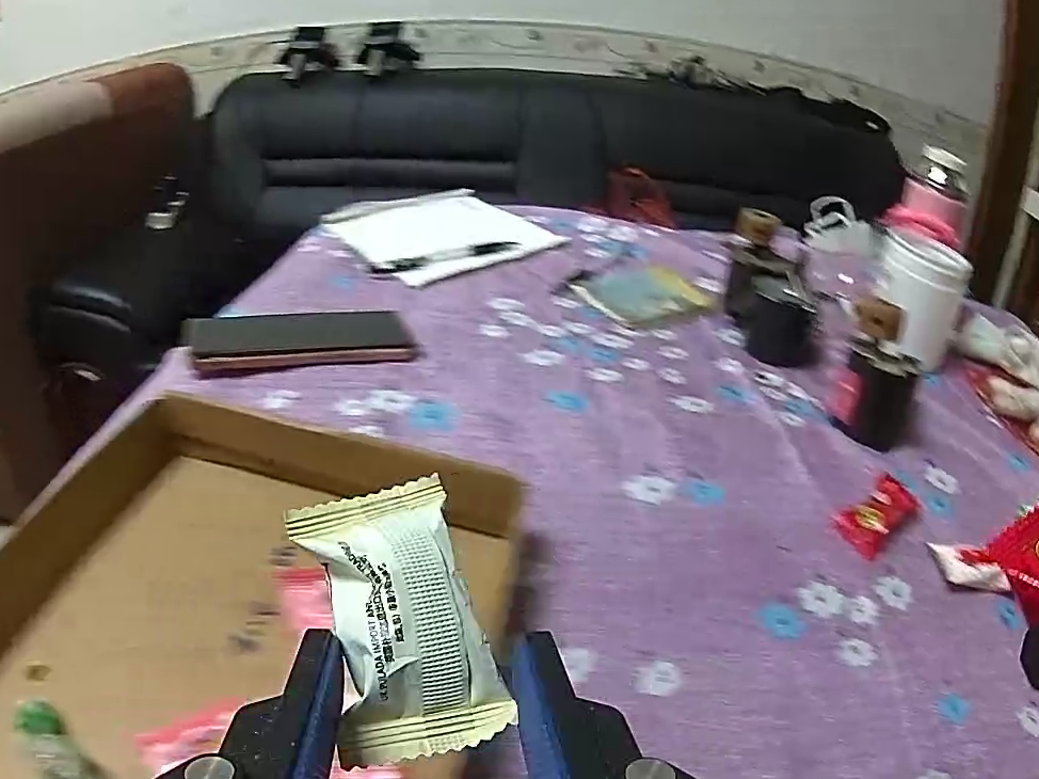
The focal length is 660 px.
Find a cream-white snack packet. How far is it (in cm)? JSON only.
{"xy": [408, 615], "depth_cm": 11.6}
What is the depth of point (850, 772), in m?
0.21
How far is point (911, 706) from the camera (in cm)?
22.5
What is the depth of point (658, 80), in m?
1.34
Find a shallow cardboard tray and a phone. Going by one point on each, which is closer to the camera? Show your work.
Shallow cardboard tray: at (326, 441), depth ≈ 31.6 cm
Phone: at (301, 339), depth ≈ 44.5 cm
Compare the depths: 31.6 < 44.5
Closer: shallow cardboard tray
